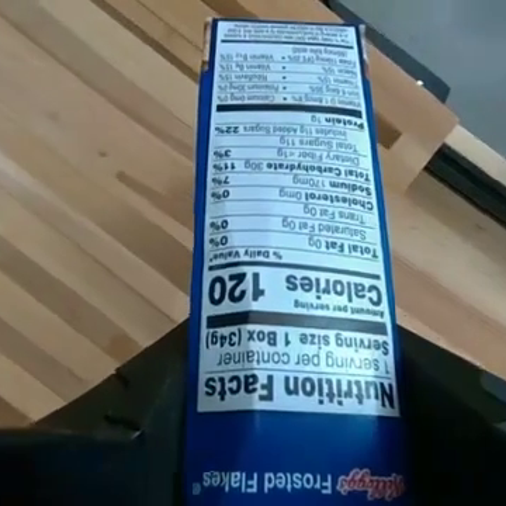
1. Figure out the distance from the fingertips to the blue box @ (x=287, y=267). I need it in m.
0.032 metres
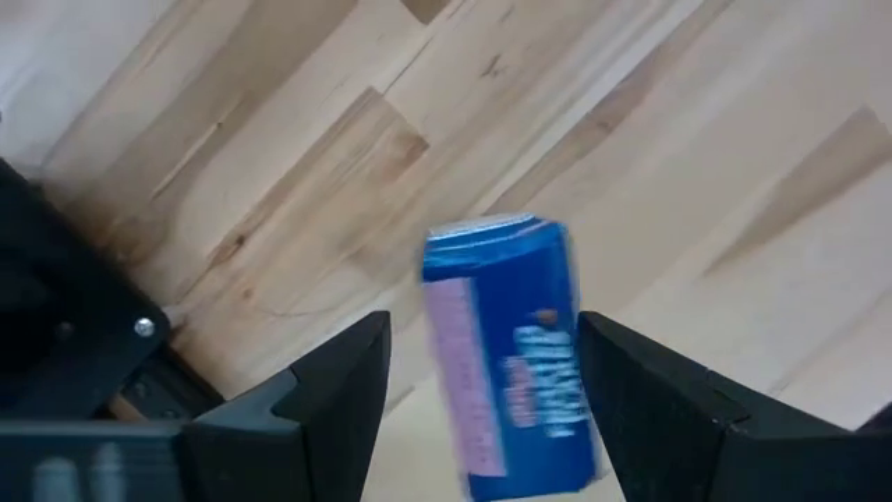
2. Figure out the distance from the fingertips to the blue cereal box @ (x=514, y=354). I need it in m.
0.012 metres
